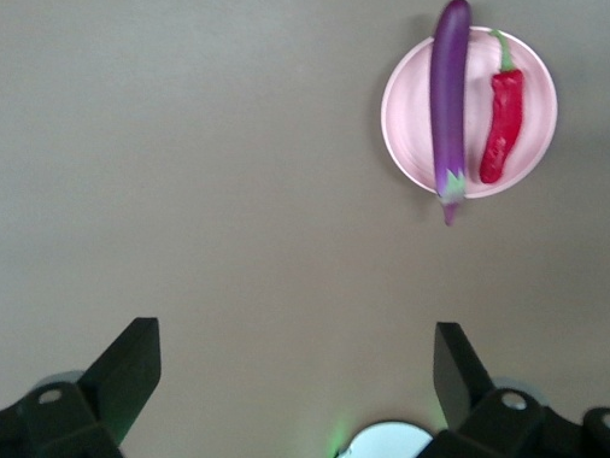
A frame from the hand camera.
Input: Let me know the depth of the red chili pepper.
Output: 50.8 centimetres
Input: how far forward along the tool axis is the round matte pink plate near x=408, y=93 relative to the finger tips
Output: 40.3 centimetres
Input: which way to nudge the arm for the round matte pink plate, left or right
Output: right
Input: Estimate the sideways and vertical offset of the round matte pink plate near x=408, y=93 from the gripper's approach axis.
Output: 10.6 centimetres right / 12.3 centimetres up
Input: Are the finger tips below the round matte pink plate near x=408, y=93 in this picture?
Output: yes
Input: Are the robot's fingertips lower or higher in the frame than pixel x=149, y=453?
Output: higher
